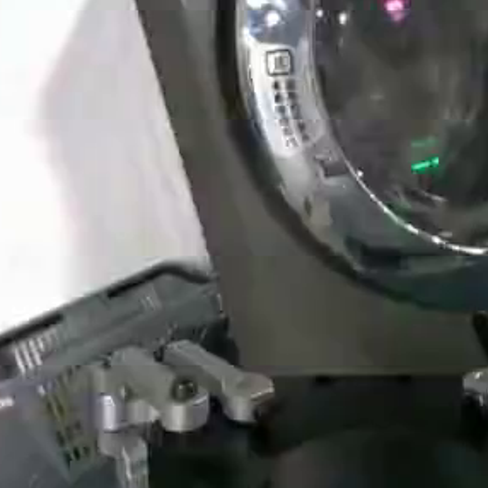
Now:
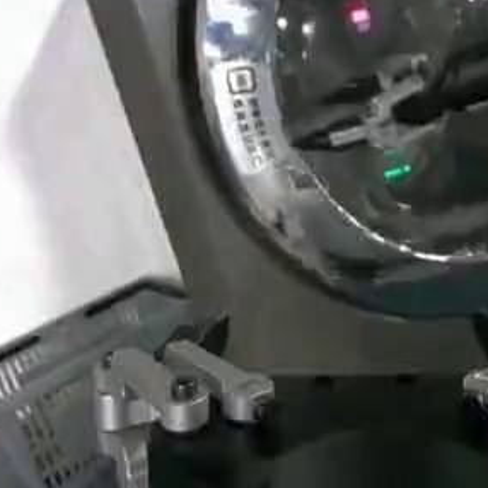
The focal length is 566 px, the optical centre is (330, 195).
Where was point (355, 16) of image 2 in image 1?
[390, 6]
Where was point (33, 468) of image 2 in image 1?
[54, 441]
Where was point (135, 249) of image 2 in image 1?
[161, 232]
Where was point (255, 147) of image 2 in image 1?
[290, 130]
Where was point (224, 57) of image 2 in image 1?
[263, 39]
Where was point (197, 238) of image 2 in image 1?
[227, 220]
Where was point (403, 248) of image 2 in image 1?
[435, 239]
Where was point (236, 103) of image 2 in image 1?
[273, 85]
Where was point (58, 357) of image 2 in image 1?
[80, 336]
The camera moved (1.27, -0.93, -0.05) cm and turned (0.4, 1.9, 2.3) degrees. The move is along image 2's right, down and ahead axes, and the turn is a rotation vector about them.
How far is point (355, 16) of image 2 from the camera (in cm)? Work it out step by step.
In image 1: (390, 6)
Lens distortion: small
With the camera's turn undone = (390, 6) rotated by (-0.4, -1.9, -2.3) degrees = (363, 9)
Shift in x = 363 - 355 = 8 px, too small to triangulate
Estimated depth ~ 59.0 cm
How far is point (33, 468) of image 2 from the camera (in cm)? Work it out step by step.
In image 1: (54, 441)
Lens distortion: small
With the camera's turn undone = (54, 441) rotated by (-0.4, -1.9, -2.3) degrees = (40, 461)
Shift in x = 40 - 33 = 7 px, too small to triangulate
Estimated depth ~ 99.7 cm
